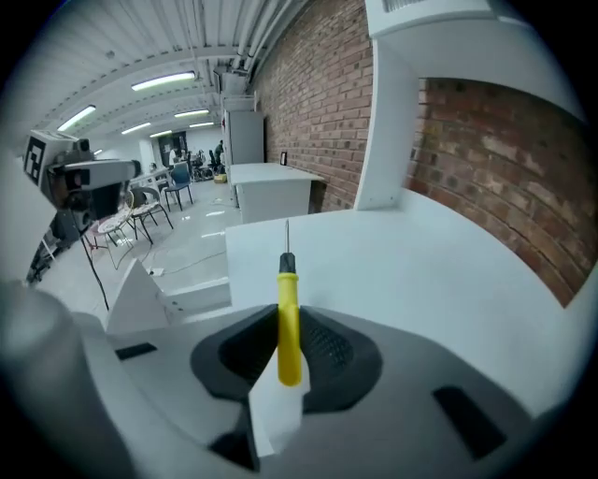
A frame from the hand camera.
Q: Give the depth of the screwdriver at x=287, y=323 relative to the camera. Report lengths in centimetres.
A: 11
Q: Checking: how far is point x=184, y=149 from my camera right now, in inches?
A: 140
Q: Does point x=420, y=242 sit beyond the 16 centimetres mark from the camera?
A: Yes
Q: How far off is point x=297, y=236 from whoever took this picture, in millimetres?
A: 279
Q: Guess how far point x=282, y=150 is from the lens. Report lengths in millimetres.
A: 1472
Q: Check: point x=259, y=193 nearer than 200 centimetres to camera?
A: Yes
